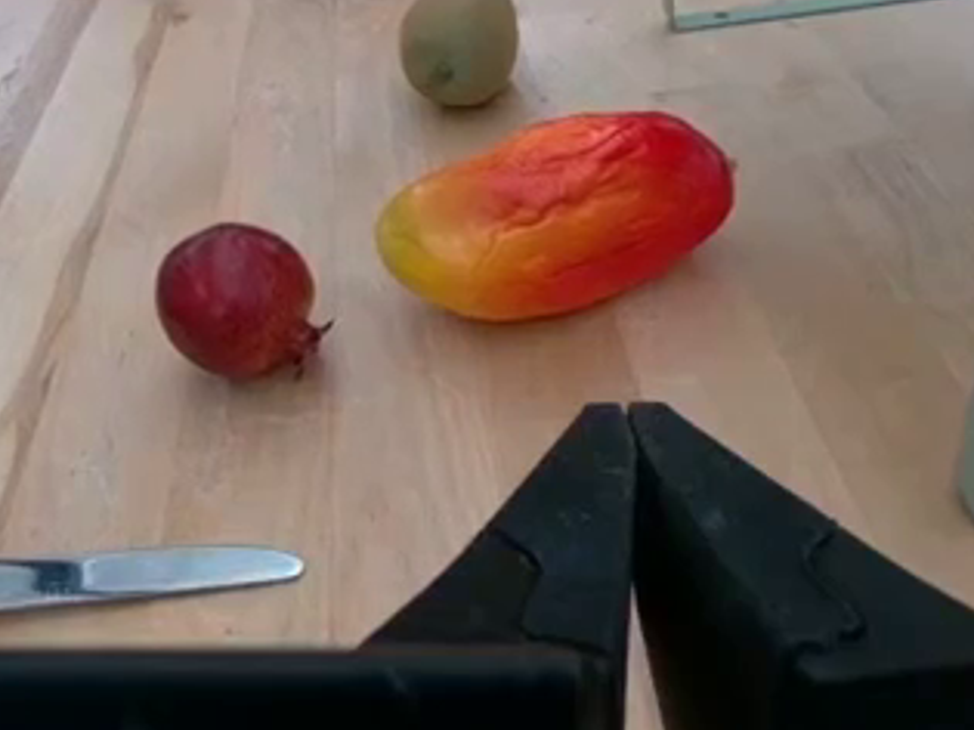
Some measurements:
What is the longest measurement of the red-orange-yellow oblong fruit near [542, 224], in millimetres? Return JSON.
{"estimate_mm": 112}
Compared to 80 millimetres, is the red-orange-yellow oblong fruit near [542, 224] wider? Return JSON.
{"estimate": false}
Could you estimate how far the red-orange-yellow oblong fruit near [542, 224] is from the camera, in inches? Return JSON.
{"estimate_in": 12.4}
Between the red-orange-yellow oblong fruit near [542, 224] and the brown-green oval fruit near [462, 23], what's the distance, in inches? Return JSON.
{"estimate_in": 6.1}
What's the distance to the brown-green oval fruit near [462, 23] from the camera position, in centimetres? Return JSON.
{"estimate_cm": 43.4}
